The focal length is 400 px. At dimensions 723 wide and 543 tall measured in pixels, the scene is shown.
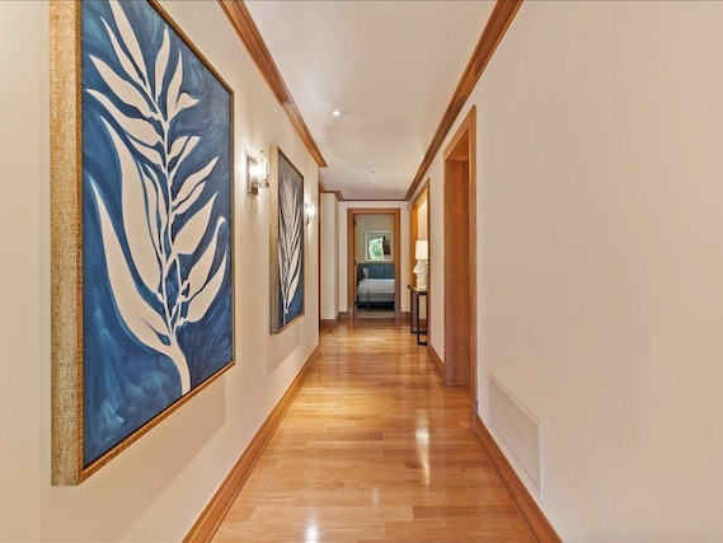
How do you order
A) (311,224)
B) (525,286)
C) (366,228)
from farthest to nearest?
(366,228)
(311,224)
(525,286)

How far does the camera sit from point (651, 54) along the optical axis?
995mm

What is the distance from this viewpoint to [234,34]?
6.98 ft

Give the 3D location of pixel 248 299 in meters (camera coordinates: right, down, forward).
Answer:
(-0.66, 0.16, 2.36)

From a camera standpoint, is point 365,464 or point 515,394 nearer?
point 515,394

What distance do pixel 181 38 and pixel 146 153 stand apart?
0.54 meters

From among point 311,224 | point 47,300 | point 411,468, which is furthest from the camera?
point 311,224

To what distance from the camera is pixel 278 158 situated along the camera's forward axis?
9.87 feet

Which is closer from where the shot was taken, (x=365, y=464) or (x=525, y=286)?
(x=525, y=286)

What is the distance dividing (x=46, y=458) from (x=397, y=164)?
501 cm

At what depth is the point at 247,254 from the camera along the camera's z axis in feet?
7.65

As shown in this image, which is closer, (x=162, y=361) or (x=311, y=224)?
(x=162, y=361)

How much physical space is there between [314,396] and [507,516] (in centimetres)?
209

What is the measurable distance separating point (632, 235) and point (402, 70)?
2214mm

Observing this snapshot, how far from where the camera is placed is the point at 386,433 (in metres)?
2.84

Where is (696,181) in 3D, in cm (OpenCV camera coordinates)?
(74, -20, 86)

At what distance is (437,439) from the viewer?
2741 millimetres

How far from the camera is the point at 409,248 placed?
795 cm

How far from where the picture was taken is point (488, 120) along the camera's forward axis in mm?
2494

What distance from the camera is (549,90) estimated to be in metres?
1.60

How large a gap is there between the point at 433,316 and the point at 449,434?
2130mm

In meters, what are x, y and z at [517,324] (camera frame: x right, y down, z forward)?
(0.79, 0.27, 1.98)

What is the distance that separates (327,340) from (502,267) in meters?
4.31
